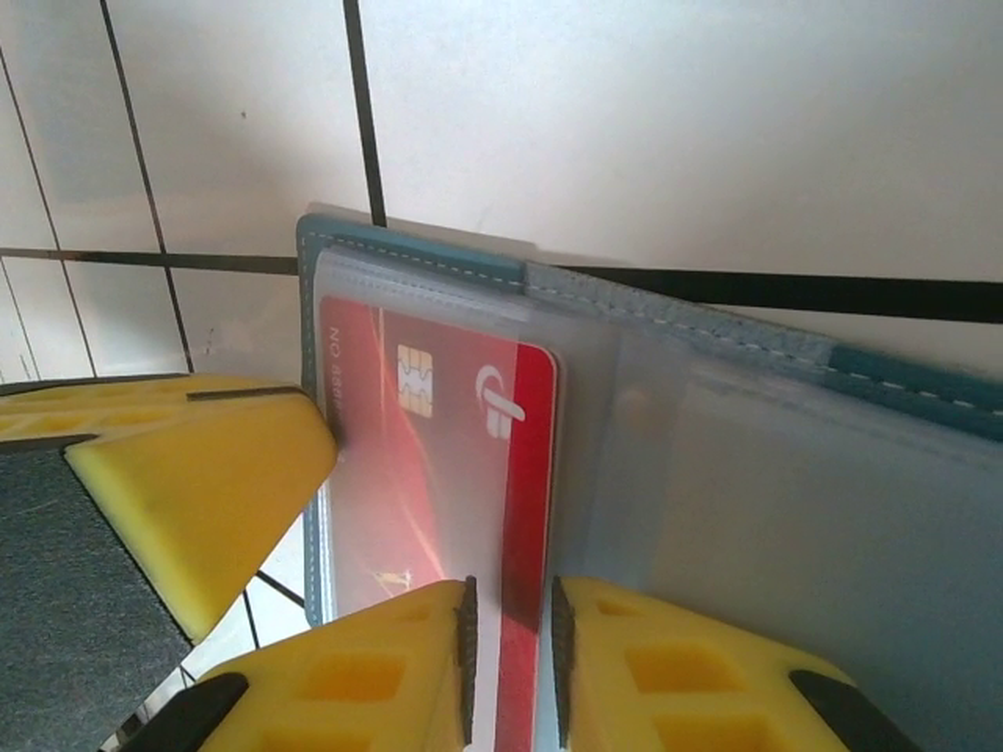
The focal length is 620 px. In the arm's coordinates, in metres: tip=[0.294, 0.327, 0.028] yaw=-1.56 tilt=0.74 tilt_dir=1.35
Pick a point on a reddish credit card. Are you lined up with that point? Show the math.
Reddish credit card: pixel (425, 455)
Going straight down, the gripper lands at: (532, 597)
Error right in the picture ≈ -0.023 m
Error up in the picture ≈ 0.018 m
Picture right, in the arm's axes = (cos(yaw), sin(yaw)) = (cos(-1.56), sin(-1.56)) = (0.011, -1.000)
Picture up, in the arm's axes = (-sin(yaw), cos(yaw)) = (1.000, 0.011)
Move = error right × picture right + error up × picture up = -0.023 × (0.011, -1.000) + 0.018 × (1.000, 0.011) = (0.018, 0.023) m
New position = tip + move = (0.294, 0.327) + (0.018, 0.023) = (0.312, 0.350) m
Length of the move = √(0.018² + 0.023²) = 0.029 m
Lined up (within 0.02 m)? 0.029 ≥ 0.02, so no
